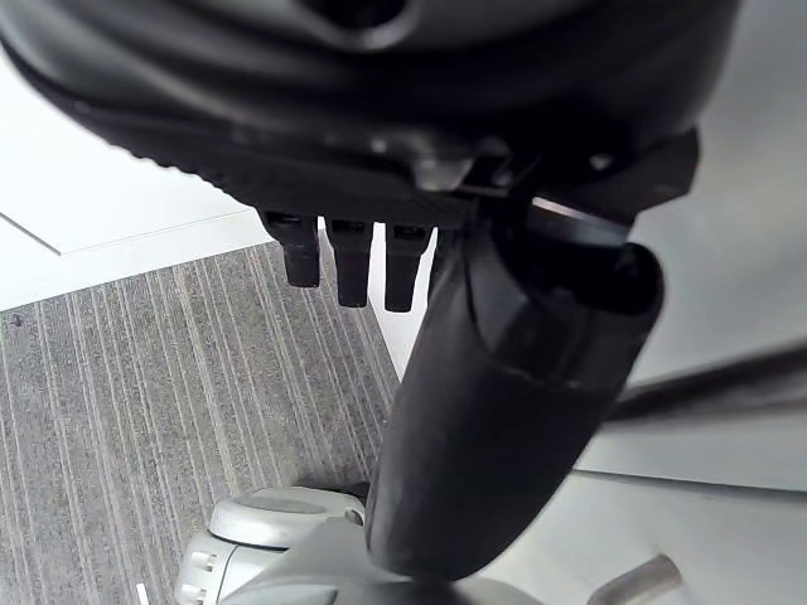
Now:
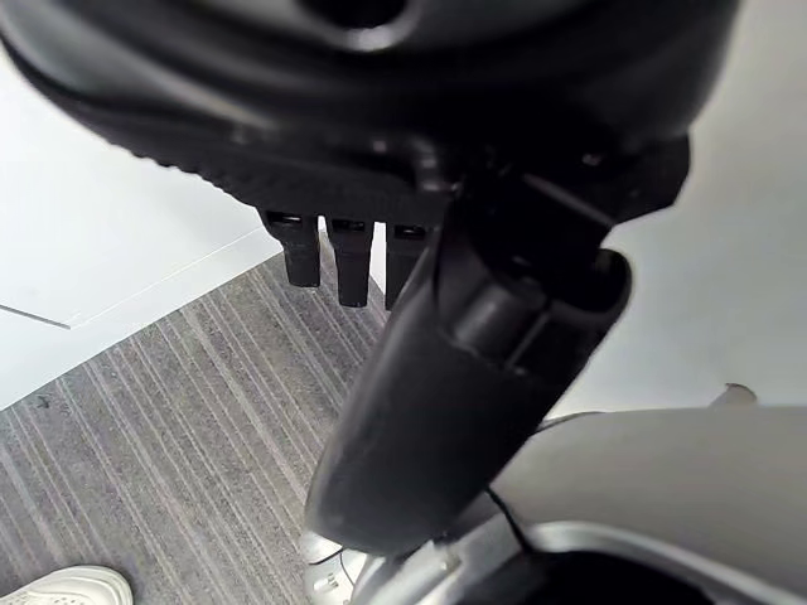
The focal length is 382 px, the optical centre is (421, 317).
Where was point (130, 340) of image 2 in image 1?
[116, 284]
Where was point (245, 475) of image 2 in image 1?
[180, 442]
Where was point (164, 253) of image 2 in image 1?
[166, 205]
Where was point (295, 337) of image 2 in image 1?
[272, 319]
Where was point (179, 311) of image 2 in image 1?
[171, 269]
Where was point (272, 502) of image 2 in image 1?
[199, 475]
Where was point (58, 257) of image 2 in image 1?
[64, 179]
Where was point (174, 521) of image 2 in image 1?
[98, 468]
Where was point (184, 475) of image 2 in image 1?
[122, 426]
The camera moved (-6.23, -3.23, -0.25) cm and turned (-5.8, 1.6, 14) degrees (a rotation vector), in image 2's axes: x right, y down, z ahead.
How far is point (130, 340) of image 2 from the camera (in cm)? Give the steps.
Match in image 1: (116, 284)
Lens distortion: small
With the camera's turn undone = (116, 284) rotated by (5.8, -1.6, -14) degrees = (93, 322)
Disparity in x = 93 - 130 = -37 px
Pixels from centre = 93 - 421 = -328 px
Depth = (focal length * move right - pixels from centre * move ahead) / disparity = (382 * (-6.23) - (-328) * (-0.25)) / (-37) = (-2379.86 - 82) / (-37) = -2461.86 / (-37) = 66.5 cm
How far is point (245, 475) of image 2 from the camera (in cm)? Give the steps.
Match in image 1: (180, 442)
Lens distortion: small
With the camera's turn undone = (180, 442) rotated by (5.8, -1.6, -14) degrees = (206, 457)
Disparity in x = 206 - 245 = -39 px
Pixels from centre = 206 - 421 = -215 px
Depth = (focal length * move right - pixels from centre * move ahead) / disparity = (382 * (-6.23) - (-215) * (-0.25)) / (-39) = (-2379.86 - 53.75) / (-39) = -2433.61 / (-39) = 62.4 cm
